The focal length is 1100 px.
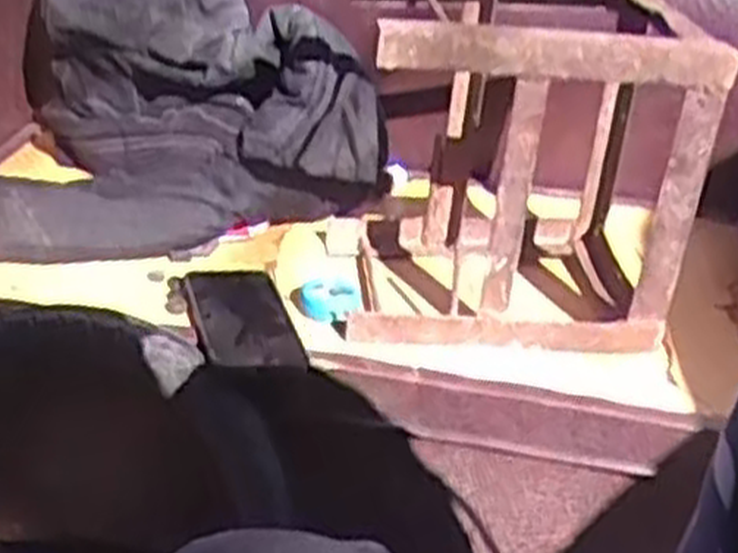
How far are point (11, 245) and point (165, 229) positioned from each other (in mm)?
139

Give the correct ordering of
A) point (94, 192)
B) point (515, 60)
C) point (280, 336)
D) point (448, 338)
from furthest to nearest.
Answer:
1. point (280, 336)
2. point (94, 192)
3. point (448, 338)
4. point (515, 60)

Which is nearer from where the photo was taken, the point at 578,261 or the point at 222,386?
the point at 222,386

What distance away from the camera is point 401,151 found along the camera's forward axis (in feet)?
3.92

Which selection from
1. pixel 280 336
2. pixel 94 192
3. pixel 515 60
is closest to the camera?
pixel 515 60

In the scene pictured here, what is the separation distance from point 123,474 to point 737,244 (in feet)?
2.11

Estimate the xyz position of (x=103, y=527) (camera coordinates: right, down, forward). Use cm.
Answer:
(-24.7, 23.3, 101.8)

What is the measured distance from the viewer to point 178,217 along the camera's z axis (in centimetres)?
102.1

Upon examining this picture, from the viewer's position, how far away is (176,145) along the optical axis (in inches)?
42.90

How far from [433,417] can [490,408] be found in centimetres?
4.7

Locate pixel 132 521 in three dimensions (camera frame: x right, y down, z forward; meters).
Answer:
(-0.219, 0.227, 1.016)

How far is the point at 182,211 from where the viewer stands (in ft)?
3.36

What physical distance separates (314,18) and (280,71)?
6.0 centimetres

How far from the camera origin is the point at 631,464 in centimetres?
89.5

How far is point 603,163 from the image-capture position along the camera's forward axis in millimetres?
1067

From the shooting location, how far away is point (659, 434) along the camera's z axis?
0.88 m

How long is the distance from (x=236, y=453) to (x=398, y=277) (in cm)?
26.1

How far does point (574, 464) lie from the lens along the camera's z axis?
0.90 metres

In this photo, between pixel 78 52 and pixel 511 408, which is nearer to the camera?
pixel 511 408

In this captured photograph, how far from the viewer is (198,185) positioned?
3.438 feet

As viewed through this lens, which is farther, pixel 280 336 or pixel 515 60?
pixel 280 336

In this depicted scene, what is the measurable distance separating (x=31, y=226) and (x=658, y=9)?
0.58 meters

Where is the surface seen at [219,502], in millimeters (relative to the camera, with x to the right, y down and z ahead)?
(-123, 186, 904)
